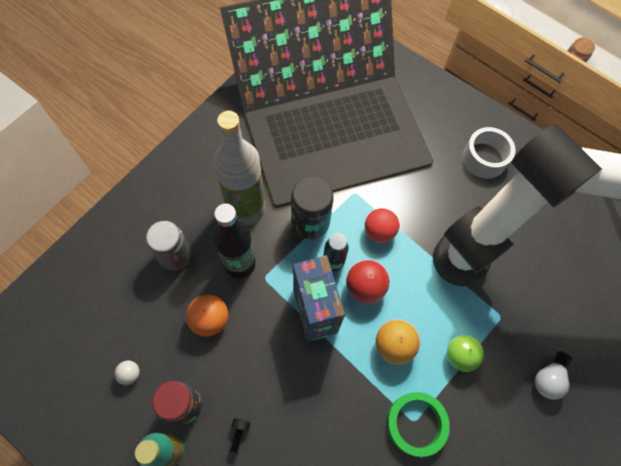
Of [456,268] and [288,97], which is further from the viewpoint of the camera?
[288,97]

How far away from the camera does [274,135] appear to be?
42.23 inches

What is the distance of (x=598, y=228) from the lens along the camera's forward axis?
1.03 meters

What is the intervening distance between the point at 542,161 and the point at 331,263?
0.40 metres

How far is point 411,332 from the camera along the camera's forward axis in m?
0.87

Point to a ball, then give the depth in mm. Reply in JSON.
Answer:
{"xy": [126, 373], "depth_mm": 858}

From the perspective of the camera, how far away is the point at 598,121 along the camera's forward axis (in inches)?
70.80

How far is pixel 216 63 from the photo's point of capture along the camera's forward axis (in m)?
2.27

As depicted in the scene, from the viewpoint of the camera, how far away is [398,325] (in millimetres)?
875

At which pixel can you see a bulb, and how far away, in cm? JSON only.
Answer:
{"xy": [554, 377], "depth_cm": 86.4}

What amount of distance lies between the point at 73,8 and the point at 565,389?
249.3cm

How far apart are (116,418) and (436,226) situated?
0.68 metres

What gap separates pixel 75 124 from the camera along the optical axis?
212.4 centimetres

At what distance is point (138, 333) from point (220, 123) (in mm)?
423

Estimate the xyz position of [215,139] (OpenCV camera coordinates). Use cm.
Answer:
(-19.9, -19.7, 108.0)

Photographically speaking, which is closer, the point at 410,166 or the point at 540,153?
the point at 540,153

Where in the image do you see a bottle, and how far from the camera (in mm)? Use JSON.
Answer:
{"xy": [234, 243], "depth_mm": 822}

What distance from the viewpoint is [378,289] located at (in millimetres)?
899

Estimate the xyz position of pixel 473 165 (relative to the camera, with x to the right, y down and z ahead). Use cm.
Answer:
(33.1, -13.7, 104.7)

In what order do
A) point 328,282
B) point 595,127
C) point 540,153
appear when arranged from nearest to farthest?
point 540,153
point 328,282
point 595,127
